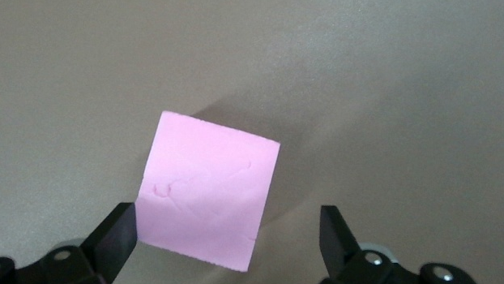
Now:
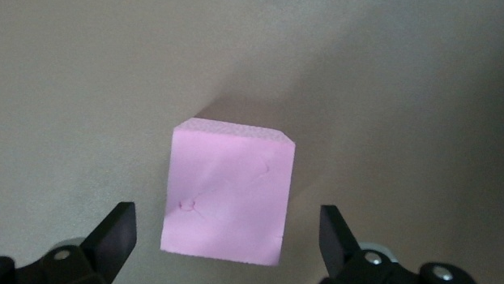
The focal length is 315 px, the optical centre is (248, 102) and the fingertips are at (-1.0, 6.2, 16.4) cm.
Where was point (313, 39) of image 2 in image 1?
[314, 71]
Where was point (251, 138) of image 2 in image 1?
[240, 131]
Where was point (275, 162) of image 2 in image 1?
[258, 158]
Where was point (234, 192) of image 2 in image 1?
[212, 184]
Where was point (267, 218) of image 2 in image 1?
[242, 217]
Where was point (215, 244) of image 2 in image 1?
[183, 238]
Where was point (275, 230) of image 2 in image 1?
[248, 230]
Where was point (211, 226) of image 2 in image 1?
[182, 217]
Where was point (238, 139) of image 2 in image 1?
[224, 130]
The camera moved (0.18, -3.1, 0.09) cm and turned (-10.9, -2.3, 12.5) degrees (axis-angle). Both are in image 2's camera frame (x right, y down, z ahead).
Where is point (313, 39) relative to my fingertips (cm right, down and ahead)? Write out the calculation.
In image 1: (314, 71)
Lens distortion: small
With the camera's turn undone = (314, 71) rotated by (10.9, 2.3, -12.5) degrees = (315, -8)
Parallax in y = -8 − 39 = -47 px
Pixels from centre = -8 − 102 = -110 px
Depth = (focal length × move down − pixels from centre × move ahead) / parallax = (315 × (-3.1) − (-110) × 0.09) / (-47) = (-976.5 − (-9.9)) / (-47) = -966.6 / (-47) = 20.6 cm
Right of the camera = (x − centre x) × depth / focal length = (313 − 248) × 20.6 / 315 = 4.3 cm
Down from the camera = (y − centre y) × depth / focal length = (39 − 102) × 20.6 / 315 = -4.1 cm
From the fingertips = (right, down, depth) − fingertips = (4.3, -4.1, 20.6) − (-1.0, 6.2, 16.4) = (5.3, -10.3, 4.2) cm
Is that point where the fingertips would close? no
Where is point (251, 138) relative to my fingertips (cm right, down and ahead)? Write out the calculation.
In image 1: (240, 131)
Lens distortion: small
With the camera's turn undone = (240, 131) rotated by (10.9, 2.3, -12.5) degrees = (253, 71)
Parallax in y = 71 − 138 = -67 px
Pixels from centre = 71 − 102 = -31 px
Depth = (focal length × move down − pixels from centre × move ahead) / parallax = (315 × (-3.1) − (-31) × 0.09) / (-67) = (-976.5 − (-2.79)) / (-67) = -973.71 / (-67) = 14.5 cm
Right of the camera = (x − centre x) × depth / focal length = (251 − 248) × 14.5 / 315 = 0.1 cm
Down from the camera = (y − centre y) × depth / focal length = (138 − 102) × 14.5 / 315 = 1.7 cm
From the fingertips = (right, down, depth) − fingertips = (0.1, 1.7, 14.5) − (-1.0, 6.2, 16.4) = (1.1, -4.5, -1.9) cm
Is that point where the fingertips would close? no
